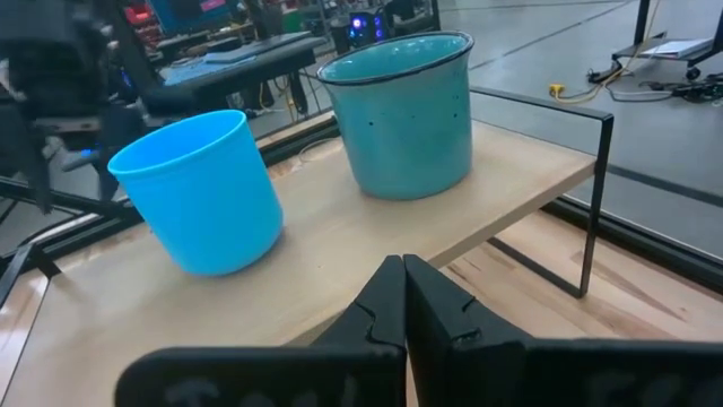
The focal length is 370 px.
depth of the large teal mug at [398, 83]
around 217 millimetres
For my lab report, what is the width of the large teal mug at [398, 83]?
around 90 millimetres
